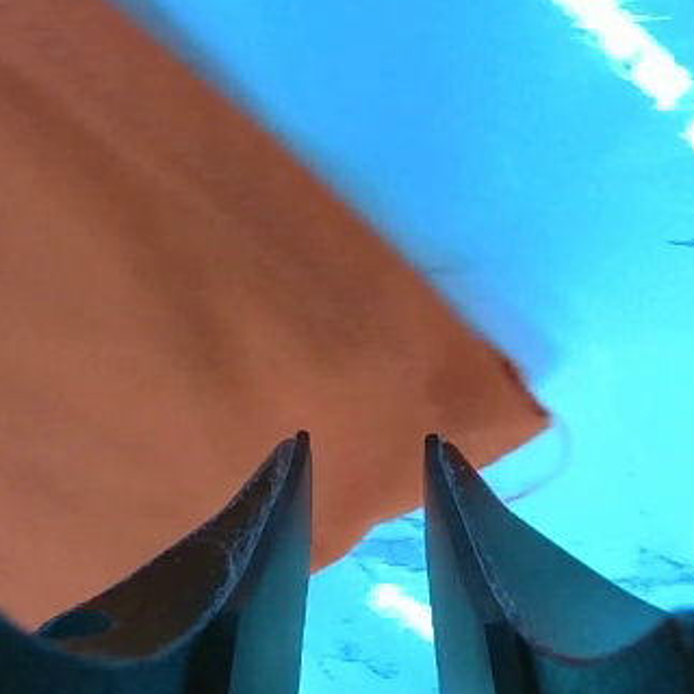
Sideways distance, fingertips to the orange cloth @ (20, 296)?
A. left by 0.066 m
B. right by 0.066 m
A
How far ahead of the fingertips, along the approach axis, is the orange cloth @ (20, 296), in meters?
0.031 m
